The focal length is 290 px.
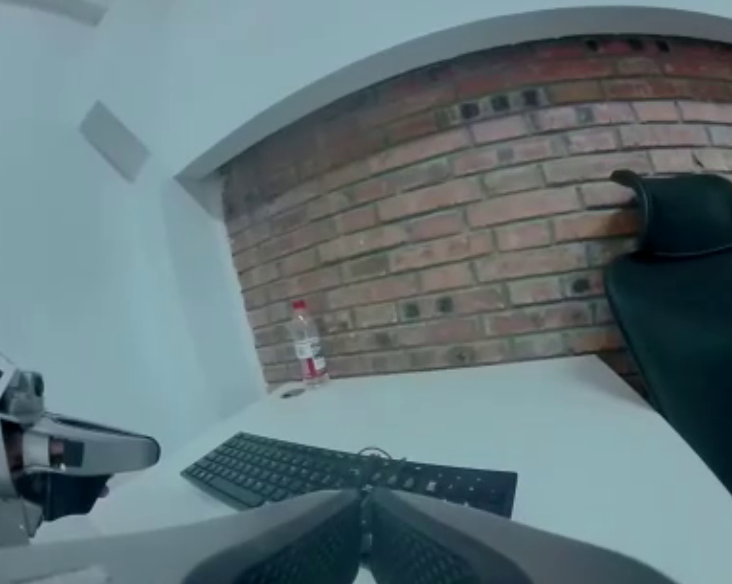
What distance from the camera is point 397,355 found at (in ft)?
2.24

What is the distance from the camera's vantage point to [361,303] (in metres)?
0.71

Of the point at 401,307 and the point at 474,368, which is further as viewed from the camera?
the point at 401,307

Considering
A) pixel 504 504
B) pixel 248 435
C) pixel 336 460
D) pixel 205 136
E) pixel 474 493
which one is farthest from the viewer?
pixel 205 136

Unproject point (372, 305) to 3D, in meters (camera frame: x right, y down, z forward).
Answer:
(0.016, 0.031, 0.700)

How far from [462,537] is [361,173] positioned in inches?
28.57

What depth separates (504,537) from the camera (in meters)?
0.06

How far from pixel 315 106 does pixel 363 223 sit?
301 mm

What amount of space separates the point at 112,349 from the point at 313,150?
0.68 m

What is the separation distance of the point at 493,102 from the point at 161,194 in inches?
33.00

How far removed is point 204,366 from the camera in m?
0.71

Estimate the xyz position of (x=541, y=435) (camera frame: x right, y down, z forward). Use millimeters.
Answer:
(216, 167, 293)

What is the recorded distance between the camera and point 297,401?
0.63 m

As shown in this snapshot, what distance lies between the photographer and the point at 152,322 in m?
0.62

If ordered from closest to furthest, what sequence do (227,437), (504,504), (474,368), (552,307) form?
(504,504)
(227,437)
(552,307)
(474,368)

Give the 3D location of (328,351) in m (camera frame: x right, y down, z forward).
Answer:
(-0.100, 0.155, 0.756)

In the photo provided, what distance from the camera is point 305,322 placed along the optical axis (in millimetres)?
692

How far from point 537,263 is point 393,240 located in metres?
0.31

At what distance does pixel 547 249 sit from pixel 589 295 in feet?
0.42

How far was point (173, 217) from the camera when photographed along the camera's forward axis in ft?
2.39

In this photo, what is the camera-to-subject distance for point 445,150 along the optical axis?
0.62 m

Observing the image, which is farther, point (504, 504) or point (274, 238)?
point (274, 238)

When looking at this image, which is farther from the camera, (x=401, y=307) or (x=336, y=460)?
(x=401, y=307)
